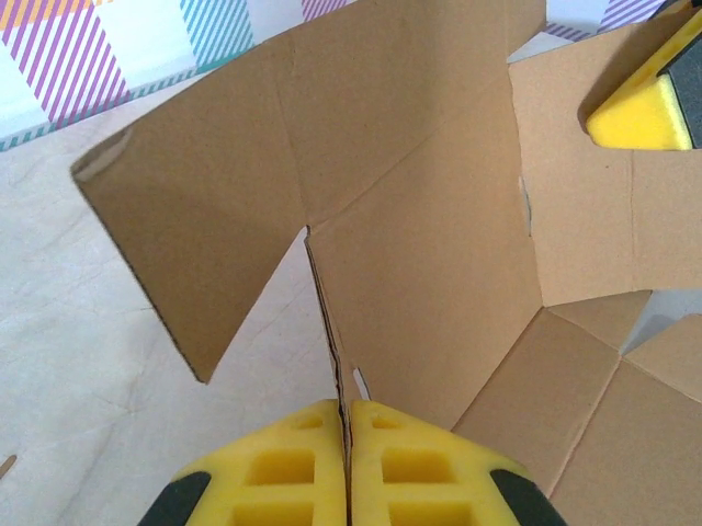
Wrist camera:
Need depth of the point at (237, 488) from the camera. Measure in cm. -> 6.0 cm.
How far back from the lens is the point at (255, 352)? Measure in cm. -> 25.2 cm.
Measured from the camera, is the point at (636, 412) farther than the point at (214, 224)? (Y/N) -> Y.
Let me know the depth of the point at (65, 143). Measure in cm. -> 39.7 cm.
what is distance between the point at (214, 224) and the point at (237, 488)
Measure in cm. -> 4.5 cm.
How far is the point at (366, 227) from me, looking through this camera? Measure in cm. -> 12.3 cm.
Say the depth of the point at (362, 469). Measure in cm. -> 6.4 cm.
